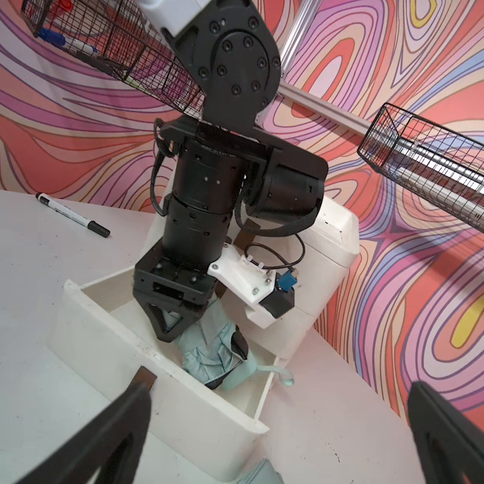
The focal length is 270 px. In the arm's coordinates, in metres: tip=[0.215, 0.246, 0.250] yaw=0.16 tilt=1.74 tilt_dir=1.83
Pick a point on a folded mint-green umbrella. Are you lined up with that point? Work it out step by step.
Folded mint-green umbrella: at (209, 348)
Going straight down, the gripper lands: below the image
Error right in the image ≈ -0.009 m
Error up in the image ≈ 0.211 m
Image right, in the arm's axes = (cos(yaw), sin(yaw)) = (cos(0.16), sin(0.16)) = (0.987, 0.159)
Image up, in the arm's axes = (-sin(yaw), cos(yaw)) = (-0.159, 0.987)
Move = error right * image right + error up * image up = -0.009 * (0.987, 0.159) + 0.211 * (-0.159, 0.987) = (-0.042, 0.207) m
Target = tip + move = (0.215, 0.246) + (-0.042, 0.207) = (0.173, 0.453) m
Distance to move = sqrt((-0.042)^2 + 0.207^2) = 0.211 m
Lined up (within 0.02 m)? 0.211 >= 0.02, so no
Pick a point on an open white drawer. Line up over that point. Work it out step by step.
Open white drawer: at (97, 327)
Going straight down, the gripper lands: below the image
Error right in the image ≈ -0.126 m
Error up in the image ≈ 0.174 m
Image right, in the arm's axes = (cos(yaw), sin(yaw)) = (cos(0.16), sin(0.16)) = (0.987, 0.159)
Image up, in the arm's axes = (-sin(yaw), cos(yaw)) = (-0.159, 0.987)
Move = error right * image right + error up * image up = -0.126 * (0.987, 0.159) + 0.174 * (-0.159, 0.987) = (-0.152, 0.152) m
Target = tip + move = (0.215, 0.246) + (-0.152, 0.152) = (0.063, 0.398) m
Distance to move = sqrt((-0.152)^2 + 0.152^2) = 0.215 m
Lined up before the move (within 0.02 m)? 0.215 >= 0.02, so no
